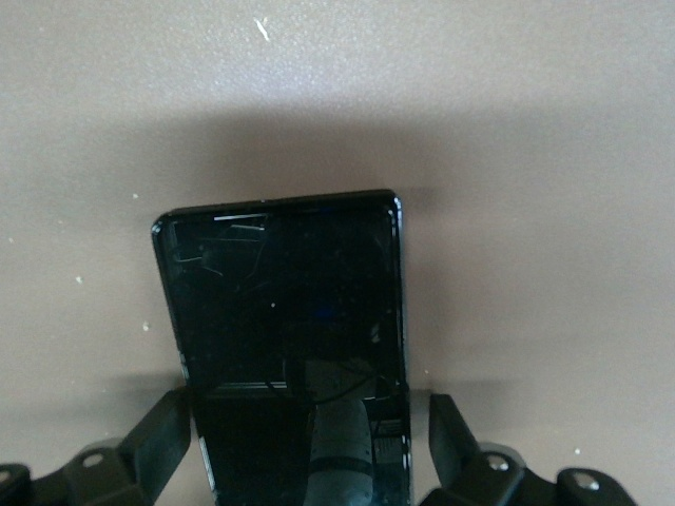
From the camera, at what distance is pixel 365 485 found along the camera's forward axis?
0.458ft

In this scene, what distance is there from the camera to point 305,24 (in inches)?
4.13

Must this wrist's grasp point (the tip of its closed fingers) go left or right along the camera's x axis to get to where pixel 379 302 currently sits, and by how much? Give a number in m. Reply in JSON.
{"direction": "right", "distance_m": 0.022}

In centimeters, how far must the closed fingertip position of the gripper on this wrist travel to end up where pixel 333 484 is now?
3.3

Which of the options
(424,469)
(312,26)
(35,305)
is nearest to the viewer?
(312,26)

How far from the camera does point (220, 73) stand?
4.25 inches

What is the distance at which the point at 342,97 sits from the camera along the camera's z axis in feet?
0.363

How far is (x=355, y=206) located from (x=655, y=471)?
0.158 metres

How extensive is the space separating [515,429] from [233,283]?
0.114 metres

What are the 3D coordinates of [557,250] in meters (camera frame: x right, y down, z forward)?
(0.068, -0.001, 0.126)

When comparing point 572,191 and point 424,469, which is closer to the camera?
point 572,191

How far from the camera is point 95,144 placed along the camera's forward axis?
11.3 centimetres

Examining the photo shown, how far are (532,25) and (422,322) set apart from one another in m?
0.090

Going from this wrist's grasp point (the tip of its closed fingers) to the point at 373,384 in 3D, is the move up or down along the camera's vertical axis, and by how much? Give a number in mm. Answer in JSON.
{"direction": "up", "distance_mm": 18}

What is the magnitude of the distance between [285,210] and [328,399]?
6.3 cm

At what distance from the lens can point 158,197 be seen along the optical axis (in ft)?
0.388

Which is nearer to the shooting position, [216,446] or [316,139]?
[316,139]

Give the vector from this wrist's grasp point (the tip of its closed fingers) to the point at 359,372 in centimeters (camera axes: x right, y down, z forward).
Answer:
(1.7, -2.3, -3.5)

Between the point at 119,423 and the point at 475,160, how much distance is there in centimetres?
14.8

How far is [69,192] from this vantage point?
11.7 centimetres

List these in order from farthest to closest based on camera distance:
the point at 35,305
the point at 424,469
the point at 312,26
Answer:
the point at 424,469 > the point at 35,305 > the point at 312,26

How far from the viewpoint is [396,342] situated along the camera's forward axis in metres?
0.126

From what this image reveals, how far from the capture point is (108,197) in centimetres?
11.8

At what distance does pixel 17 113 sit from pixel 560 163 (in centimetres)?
15.3

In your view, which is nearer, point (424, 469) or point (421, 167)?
point (421, 167)

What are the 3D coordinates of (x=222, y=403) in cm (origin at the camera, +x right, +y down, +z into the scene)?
(-3.8, 4.8, 13.2)

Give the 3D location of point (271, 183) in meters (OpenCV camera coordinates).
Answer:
(-0.020, -0.020, 0.118)
